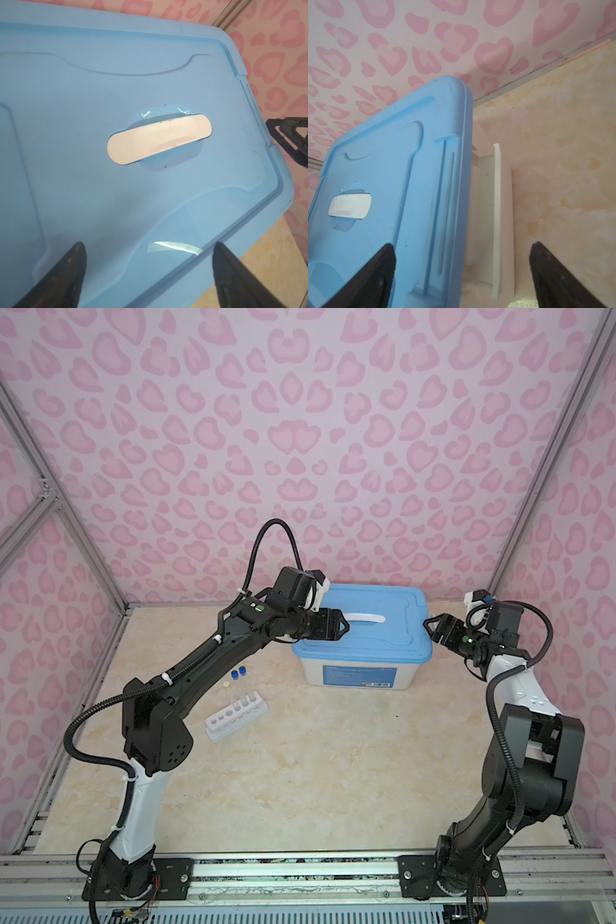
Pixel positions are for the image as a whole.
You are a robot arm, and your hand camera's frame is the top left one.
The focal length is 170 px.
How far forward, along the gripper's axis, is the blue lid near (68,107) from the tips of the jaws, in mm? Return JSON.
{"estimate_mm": 64}

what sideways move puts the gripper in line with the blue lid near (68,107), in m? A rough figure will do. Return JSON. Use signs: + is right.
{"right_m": -0.06}

